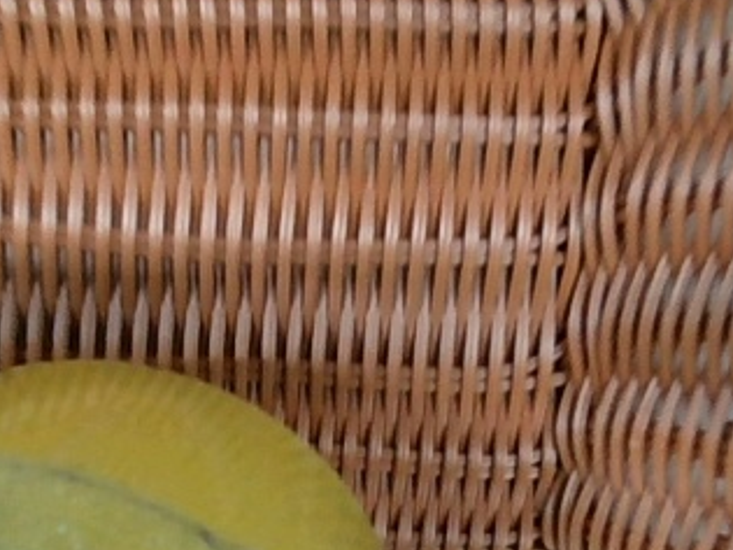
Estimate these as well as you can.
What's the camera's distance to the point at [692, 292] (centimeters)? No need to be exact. approx. 16 centimeters
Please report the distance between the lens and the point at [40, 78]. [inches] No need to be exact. approx. 7 inches
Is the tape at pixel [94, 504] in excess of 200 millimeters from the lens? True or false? false
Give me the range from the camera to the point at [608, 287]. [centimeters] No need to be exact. approx. 17 centimeters
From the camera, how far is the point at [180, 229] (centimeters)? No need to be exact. approx. 18 centimeters
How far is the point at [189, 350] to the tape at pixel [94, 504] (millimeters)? approx. 82 millimeters
